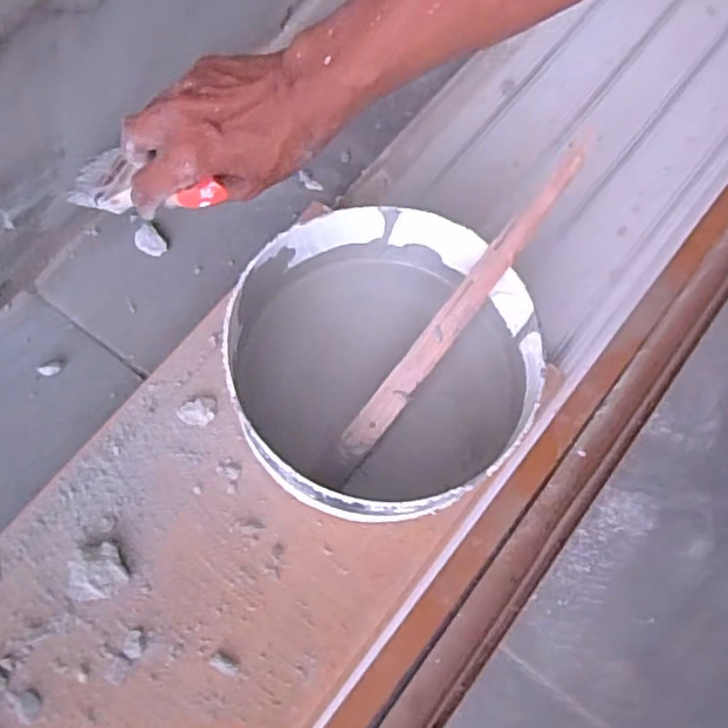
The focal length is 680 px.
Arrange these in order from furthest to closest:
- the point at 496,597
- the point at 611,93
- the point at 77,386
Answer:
1. the point at 611,93
2. the point at 77,386
3. the point at 496,597

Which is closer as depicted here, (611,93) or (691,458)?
(691,458)

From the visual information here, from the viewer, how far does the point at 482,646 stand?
0.434m

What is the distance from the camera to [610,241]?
515 mm

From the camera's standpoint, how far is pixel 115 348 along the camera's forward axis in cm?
50.0

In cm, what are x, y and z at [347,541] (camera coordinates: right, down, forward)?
(-1.1, 10.8, 41.3)

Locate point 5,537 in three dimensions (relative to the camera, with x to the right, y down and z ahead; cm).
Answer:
(-22.1, 10.7, 40.4)

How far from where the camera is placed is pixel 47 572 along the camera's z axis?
398mm

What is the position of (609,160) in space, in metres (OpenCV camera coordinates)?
(0.184, -0.153, 0.536)

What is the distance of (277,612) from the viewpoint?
397 mm

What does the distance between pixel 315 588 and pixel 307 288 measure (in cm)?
19.3

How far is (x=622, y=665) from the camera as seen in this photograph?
0.441m

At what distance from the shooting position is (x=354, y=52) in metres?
0.349

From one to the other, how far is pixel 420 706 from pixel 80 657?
0.681 feet

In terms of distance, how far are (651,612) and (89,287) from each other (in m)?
0.462

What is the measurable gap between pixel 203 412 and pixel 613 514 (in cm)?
28.6

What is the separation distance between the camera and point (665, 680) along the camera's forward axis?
0.441 metres

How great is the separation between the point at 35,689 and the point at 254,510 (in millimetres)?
159

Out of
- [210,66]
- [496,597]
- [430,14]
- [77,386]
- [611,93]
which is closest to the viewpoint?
[430,14]

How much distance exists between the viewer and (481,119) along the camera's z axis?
548mm

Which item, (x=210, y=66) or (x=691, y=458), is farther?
(x=691, y=458)

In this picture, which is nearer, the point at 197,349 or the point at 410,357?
the point at 410,357

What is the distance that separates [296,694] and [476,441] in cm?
18.9
